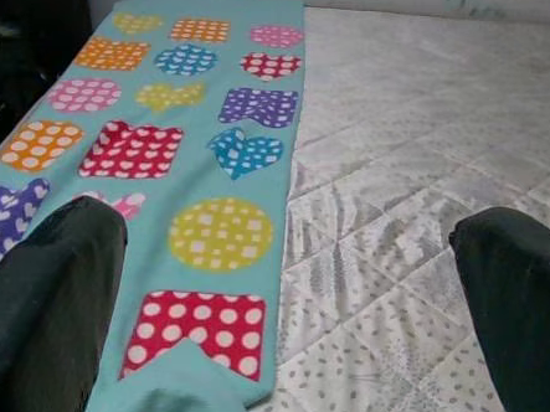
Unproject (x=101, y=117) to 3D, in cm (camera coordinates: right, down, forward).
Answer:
(-29.9, -15.3, 85.3)

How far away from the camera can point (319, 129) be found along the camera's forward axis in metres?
0.88

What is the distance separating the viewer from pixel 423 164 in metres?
0.82

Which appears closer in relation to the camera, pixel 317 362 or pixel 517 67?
pixel 317 362

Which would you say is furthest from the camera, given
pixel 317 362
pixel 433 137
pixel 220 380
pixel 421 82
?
pixel 421 82

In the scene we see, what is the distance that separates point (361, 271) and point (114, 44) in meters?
0.78

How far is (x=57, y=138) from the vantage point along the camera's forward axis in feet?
2.60

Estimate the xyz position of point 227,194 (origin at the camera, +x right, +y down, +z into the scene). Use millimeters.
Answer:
(-67, -17, 719)

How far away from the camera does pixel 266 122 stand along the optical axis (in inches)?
34.65

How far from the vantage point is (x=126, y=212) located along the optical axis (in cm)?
66.7

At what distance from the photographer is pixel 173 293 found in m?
0.57

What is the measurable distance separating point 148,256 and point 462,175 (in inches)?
19.65

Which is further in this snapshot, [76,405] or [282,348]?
[282,348]

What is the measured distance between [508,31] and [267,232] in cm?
102.4

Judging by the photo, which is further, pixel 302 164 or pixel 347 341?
pixel 302 164

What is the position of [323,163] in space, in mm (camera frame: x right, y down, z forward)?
(77, -68, 806)

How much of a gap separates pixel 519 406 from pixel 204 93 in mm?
910

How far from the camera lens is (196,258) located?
0.62 m

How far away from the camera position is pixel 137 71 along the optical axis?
99.4 centimetres

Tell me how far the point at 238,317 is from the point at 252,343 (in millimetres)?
37

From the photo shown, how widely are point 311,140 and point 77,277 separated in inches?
31.26

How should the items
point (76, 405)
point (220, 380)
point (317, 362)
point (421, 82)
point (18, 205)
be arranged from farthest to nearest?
point (421, 82) → point (18, 205) → point (317, 362) → point (220, 380) → point (76, 405)

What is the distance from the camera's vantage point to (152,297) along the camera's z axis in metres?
0.56
